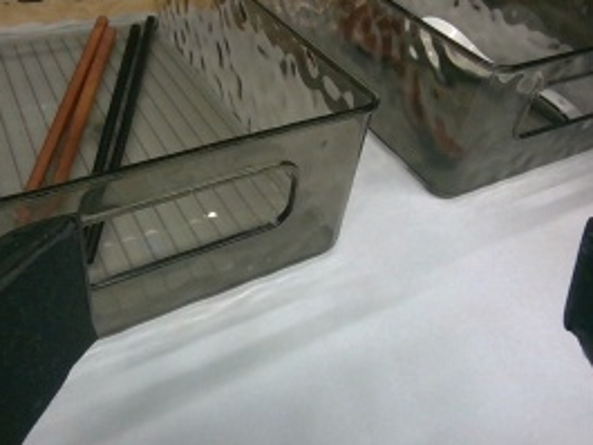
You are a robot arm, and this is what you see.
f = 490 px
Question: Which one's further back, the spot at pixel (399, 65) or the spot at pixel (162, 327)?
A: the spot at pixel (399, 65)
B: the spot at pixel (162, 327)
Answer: A

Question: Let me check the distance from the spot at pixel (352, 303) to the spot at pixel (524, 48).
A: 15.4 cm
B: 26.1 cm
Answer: B

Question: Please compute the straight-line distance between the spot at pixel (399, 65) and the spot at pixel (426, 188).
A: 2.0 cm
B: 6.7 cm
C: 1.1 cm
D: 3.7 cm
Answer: B

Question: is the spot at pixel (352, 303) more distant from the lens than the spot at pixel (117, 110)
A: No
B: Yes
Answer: A

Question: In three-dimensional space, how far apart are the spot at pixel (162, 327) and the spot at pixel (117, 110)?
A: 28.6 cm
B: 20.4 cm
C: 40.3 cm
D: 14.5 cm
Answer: D

